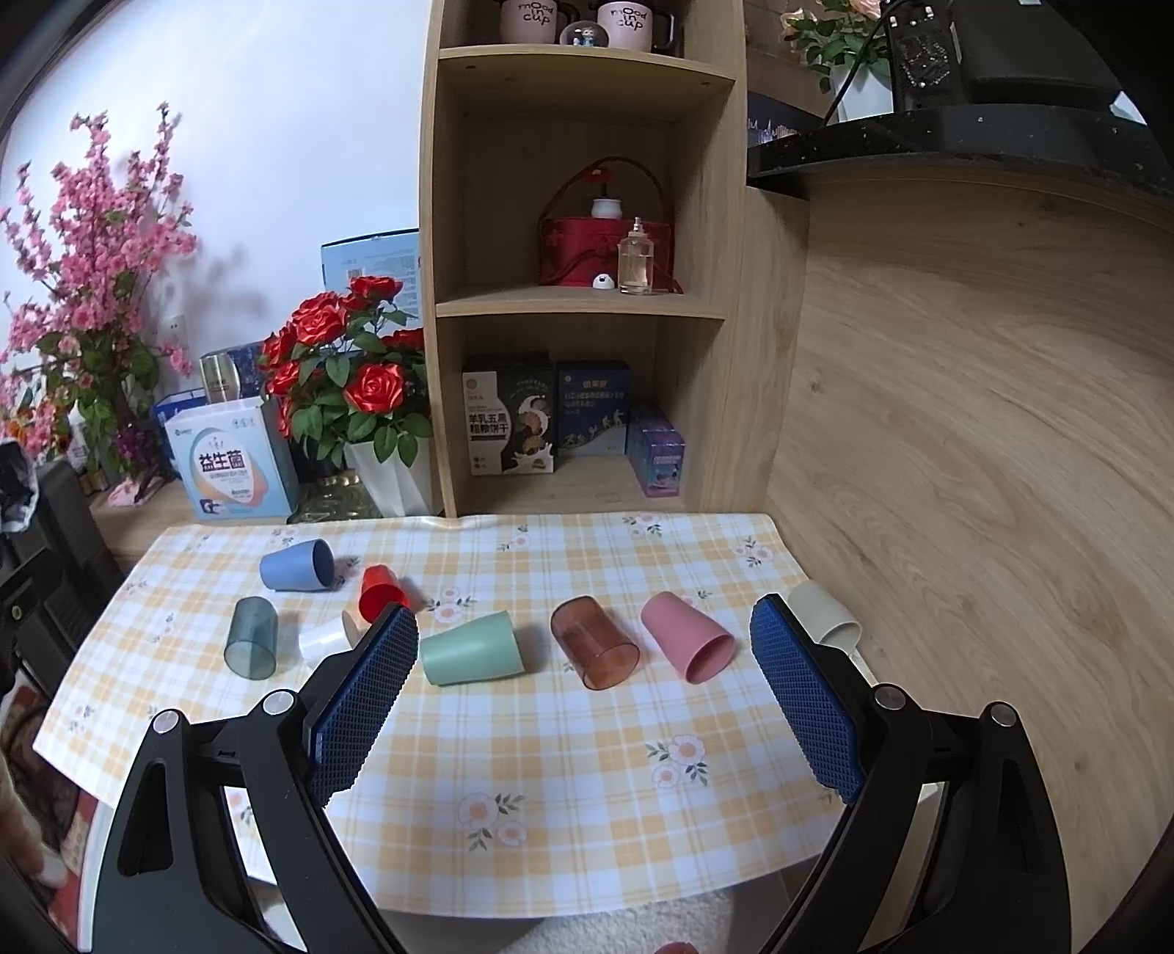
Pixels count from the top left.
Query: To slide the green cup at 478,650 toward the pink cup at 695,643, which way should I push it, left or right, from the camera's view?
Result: right
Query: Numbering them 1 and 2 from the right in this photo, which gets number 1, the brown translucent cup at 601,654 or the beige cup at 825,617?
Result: the beige cup
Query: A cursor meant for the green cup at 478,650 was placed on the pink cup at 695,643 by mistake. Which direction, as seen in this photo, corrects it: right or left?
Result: left
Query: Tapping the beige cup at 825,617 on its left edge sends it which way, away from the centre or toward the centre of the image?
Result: away from the centre
